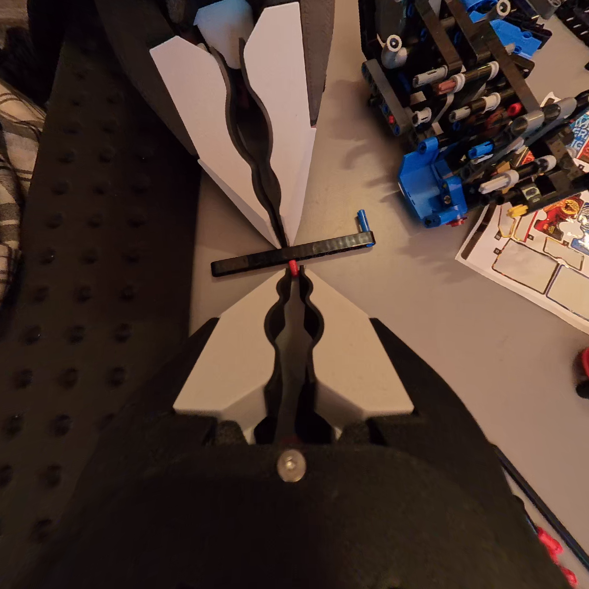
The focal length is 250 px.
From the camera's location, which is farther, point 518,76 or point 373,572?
point 518,76

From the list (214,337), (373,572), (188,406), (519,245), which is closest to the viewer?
(373,572)

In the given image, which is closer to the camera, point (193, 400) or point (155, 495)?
point (155, 495)

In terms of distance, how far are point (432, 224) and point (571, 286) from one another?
0.10 metres

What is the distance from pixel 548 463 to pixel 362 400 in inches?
5.74

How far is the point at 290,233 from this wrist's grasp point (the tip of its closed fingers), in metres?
0.02

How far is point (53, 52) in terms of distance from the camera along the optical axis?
0.30m

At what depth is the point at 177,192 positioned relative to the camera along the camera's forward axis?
153mm

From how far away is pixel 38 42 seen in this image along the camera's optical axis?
303 mm

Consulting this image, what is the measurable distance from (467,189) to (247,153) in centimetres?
12.8

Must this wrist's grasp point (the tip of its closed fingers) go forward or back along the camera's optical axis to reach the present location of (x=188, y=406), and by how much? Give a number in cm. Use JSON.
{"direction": "back", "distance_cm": 8.9}

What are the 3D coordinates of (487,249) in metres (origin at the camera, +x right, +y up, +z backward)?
(0.122, 0.028, -0.156)

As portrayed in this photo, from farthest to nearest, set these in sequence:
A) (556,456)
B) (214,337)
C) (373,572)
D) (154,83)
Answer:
(556,456), (154,83), (214,337), (373,572)

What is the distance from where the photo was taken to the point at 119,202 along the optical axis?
14.4 cm

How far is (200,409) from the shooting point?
6.3 centimetres

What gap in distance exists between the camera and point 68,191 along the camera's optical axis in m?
0.15

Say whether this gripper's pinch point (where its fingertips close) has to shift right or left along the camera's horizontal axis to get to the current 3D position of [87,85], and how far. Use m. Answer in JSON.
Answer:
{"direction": "left", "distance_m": 0.136}

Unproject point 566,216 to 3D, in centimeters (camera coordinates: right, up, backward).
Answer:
(17.7, 5.1, -16.1)

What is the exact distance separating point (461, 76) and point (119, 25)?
15.4 centimetres

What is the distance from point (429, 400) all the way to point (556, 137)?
147 mm

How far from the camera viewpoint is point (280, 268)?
0.16 m

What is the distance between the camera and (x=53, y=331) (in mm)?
128

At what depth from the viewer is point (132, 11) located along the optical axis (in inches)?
3.74

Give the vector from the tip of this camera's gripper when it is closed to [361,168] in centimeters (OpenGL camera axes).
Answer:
(4.6, 7.3, -1.9)

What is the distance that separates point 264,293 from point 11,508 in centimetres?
14.9

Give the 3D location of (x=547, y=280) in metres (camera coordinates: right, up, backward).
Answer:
(0.155, 0.008, -0.151)

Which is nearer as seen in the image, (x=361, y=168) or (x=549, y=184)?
(x=549, y=184)
